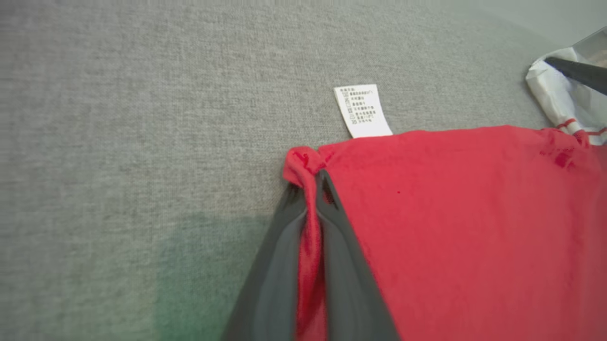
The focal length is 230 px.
d(the surface at [275, 113], the surface at [289, 33]): 5.2 cm.
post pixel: Not in this picture.
